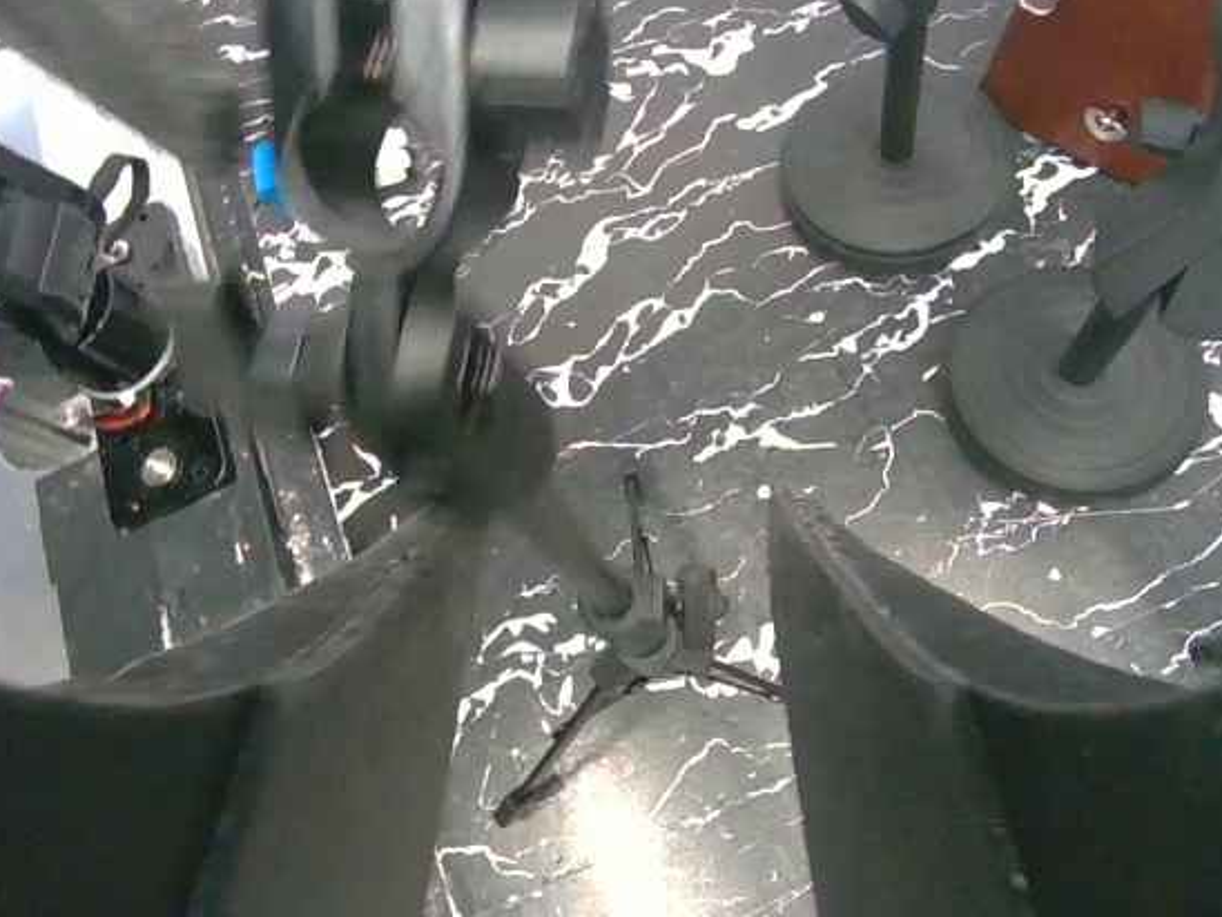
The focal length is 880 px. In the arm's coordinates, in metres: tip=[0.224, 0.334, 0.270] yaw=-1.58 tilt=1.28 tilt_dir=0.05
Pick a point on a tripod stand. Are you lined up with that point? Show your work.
Tripod stand: pixel (687, 603)
Spot straight below the gripper: (739, 666)
Error right in the image ~ -0.018 m
Error up in the image ~ 0.023 m
Image right, in the arm's axes = (cos(yaw), sin(yaw)) = (cos(-1.58), sin(-1.58)) = (-0.009, -1.000)
Image up, in the arm's axes = (-sin(yaw), cos(yaw)) = (1.000, -0.009)
Move = error right * image right + error up * image up = -0.018 * (-0.009, -1.000) + 0.023 * (1.000, -0.009) = (0.023, 0.018) m
New position = tip + move = (0.224, 0.334) + (0.023, 0.018) = (0.247, 0.352) m
Length of the move = sqrt(0.023**2 + 0.018**2) = 0.029 m
Lined up (within 0.02 m)? 0.029 >= 0.02, so no
